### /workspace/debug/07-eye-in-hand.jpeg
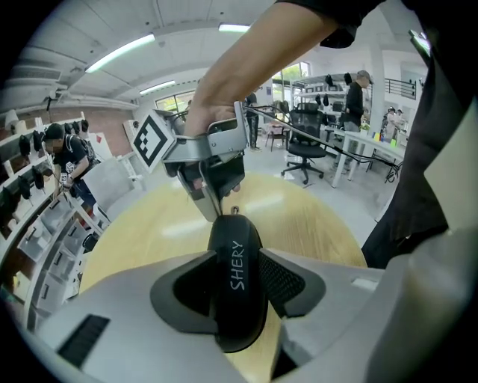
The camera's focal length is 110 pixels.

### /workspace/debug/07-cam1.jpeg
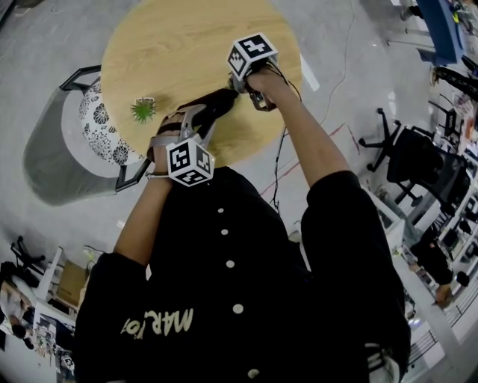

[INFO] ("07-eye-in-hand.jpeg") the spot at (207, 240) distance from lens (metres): 0.182
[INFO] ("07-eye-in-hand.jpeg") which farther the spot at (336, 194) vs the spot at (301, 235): spot at (336, 194)
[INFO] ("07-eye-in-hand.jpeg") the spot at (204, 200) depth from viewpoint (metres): 0.162
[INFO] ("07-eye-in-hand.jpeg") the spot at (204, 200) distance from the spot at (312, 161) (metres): 2.487
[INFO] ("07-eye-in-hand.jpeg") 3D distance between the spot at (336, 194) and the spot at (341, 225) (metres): 1.534
